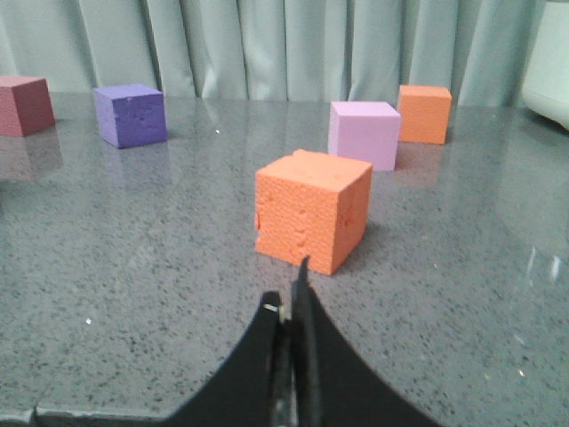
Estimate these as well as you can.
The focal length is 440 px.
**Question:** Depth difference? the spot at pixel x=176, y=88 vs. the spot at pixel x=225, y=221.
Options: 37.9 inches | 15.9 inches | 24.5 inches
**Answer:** 15.9 inches

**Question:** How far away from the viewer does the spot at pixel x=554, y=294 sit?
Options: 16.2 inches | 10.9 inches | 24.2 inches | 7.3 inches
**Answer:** 10.9 inches

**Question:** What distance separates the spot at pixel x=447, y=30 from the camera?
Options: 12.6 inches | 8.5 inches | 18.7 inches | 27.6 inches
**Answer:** 27.6 inches

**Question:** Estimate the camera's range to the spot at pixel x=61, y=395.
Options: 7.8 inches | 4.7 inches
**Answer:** 7.8 inches

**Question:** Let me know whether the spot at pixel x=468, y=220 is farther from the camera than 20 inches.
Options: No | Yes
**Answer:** No

